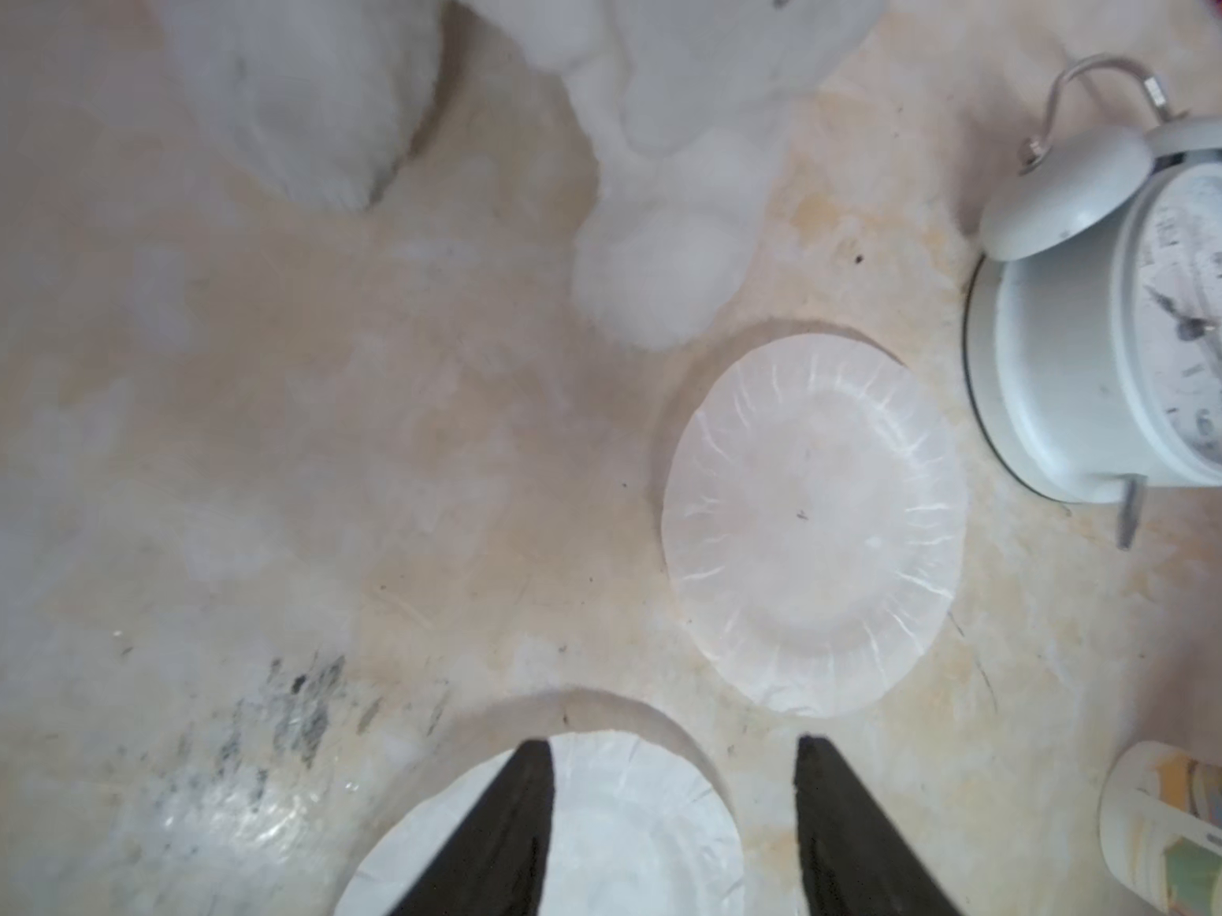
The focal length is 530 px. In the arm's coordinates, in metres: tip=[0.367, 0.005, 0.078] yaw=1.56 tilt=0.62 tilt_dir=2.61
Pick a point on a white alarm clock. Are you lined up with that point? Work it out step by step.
White alarm clock: pixel (1138, 332)
Spot straight below the gripper: (594, 660)
Offset right in the image ≈ 0.154 m
Offset up in the image ≈ 0.093 m
Image right, in the arm's axes = (cos(yaw), sin(yaw)) = (cos(1.56), sin(1.56)) = (0.011, 1.000)
Image up, in the arm's axes = (-sin(yaw), cos(yaw)) = (-1.000, 0.011)
Move = offset right × image right + offset up × image up = 0.154 × (0.011, 1.000) + 0.093 × (-1.000, 0.011) = (-0.091, 0.155) m
Goal = tip + move = (0.367, 0.005) + (-0.091, 0.155) = (0.276, 0.160) m
Length of the move = √((-0.091)² + 0.155²) = 0.180 m
Lined up (within 0.02 m)? 0.180 ≥ 0.02, so no
